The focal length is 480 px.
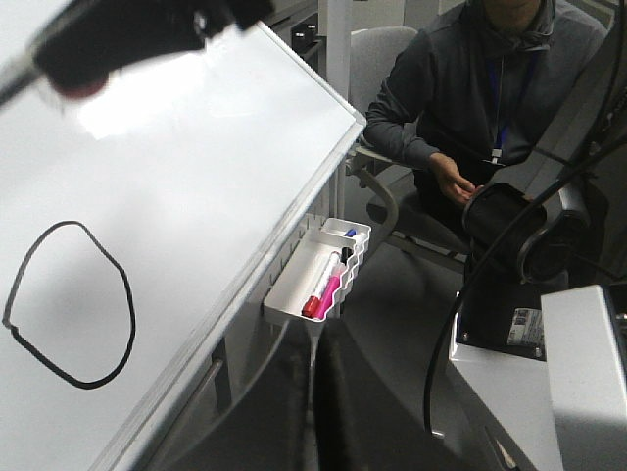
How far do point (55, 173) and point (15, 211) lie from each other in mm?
47

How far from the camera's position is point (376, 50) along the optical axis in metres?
1.339

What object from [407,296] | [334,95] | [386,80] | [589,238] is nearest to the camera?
[589,238]

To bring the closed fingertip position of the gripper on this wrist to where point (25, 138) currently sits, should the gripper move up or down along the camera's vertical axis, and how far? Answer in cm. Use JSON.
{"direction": "up", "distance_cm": 8.9}

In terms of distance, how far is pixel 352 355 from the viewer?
9.3 centimetres

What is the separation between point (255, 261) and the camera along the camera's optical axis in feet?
1.470

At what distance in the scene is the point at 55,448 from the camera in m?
0.260

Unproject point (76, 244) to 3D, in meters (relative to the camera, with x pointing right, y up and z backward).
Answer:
(-0.163, -0.020, -0.335)

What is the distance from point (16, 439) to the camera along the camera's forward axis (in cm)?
25.1

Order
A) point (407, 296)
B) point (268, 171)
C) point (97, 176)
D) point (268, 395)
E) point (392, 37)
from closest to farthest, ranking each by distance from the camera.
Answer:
point (268, 395) < point (97, 176) < point (268, 171) < point (392, 37) < point (407, 296)

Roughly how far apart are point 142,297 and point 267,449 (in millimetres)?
311

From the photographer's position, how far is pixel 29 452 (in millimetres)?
251

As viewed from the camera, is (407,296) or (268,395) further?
(407,296)

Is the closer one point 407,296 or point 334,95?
point 334,95

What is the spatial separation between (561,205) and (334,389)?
1.324ft

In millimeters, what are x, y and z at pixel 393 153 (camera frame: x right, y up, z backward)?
(194, 152, -1183)

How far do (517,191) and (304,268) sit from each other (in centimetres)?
32.1

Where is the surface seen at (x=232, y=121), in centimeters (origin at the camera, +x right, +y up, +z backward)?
(-9.2, 10.7, -54.5)

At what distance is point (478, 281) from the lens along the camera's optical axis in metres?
0.473

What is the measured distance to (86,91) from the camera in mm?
230

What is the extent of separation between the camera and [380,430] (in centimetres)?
7.0

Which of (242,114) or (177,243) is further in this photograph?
(242,114)

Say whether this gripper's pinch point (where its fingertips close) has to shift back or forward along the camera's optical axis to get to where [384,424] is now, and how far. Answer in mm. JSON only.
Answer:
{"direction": "back", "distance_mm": 44}

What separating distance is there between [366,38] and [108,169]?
1.067 m

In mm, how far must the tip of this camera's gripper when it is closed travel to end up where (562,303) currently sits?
119

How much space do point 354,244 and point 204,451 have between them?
0.673 m

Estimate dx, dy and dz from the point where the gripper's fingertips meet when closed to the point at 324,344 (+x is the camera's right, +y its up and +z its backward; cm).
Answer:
(0.3, 0.7, 1.8)
